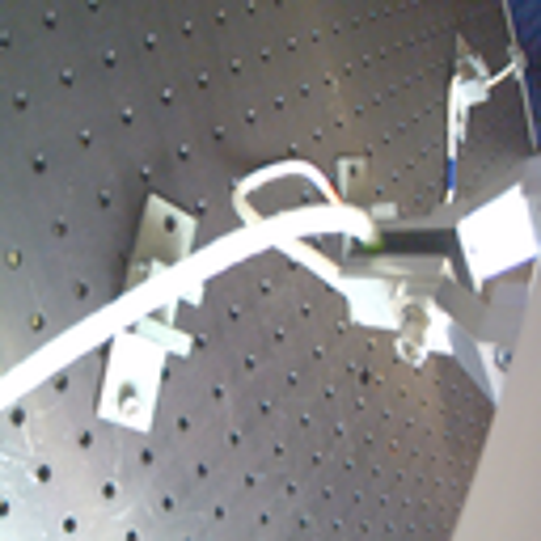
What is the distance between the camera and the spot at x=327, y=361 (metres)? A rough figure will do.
0.30 metres
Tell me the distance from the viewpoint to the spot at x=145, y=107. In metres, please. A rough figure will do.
0.23 metres
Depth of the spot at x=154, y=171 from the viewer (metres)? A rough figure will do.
0.23 metres
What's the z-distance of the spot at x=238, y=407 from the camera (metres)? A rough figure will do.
0.26 metres
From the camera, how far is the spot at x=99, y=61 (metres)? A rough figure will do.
0.21 metres
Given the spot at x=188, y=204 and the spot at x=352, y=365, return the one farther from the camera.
The spot at x=352, y=365
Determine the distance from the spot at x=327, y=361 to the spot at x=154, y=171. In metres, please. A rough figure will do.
0.15 metres
